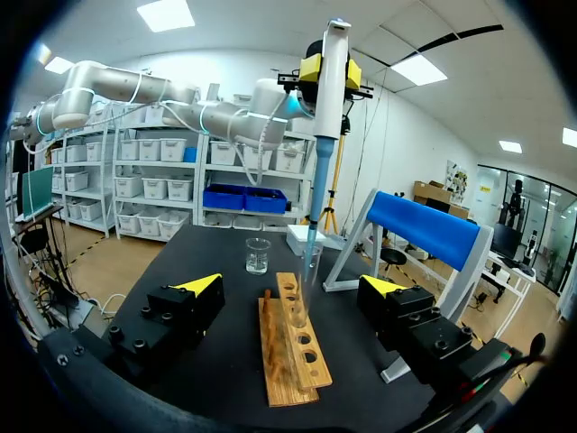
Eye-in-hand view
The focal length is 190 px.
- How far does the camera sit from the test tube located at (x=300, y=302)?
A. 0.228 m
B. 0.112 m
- A
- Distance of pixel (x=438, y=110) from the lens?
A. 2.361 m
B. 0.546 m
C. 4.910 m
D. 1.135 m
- A
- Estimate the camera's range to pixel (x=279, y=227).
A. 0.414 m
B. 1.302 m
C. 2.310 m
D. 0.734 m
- C
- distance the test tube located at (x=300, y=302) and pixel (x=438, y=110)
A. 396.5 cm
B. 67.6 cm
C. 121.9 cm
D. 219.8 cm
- A
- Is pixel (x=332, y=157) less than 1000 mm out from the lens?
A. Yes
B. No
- B
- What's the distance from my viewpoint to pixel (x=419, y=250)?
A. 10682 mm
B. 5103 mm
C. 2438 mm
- C
